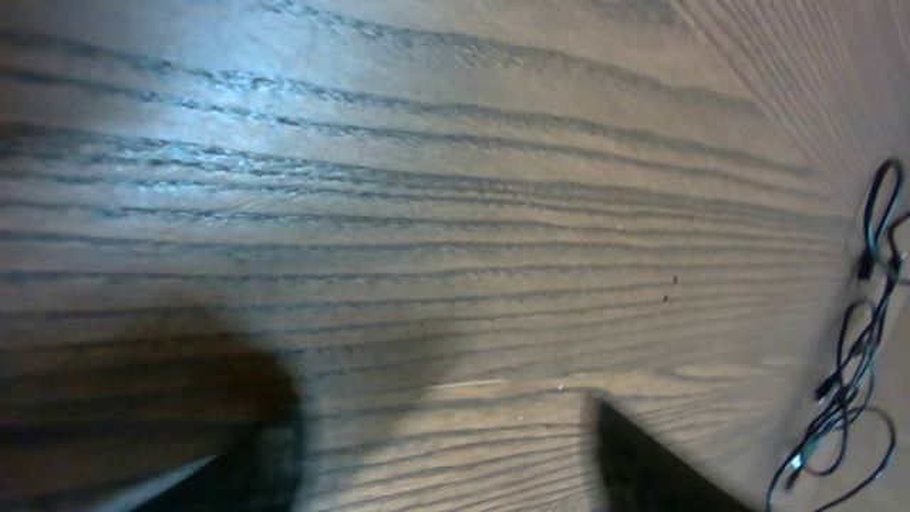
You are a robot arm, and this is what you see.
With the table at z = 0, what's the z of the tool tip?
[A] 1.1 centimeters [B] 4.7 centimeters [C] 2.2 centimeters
C
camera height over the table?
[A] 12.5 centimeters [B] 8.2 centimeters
B
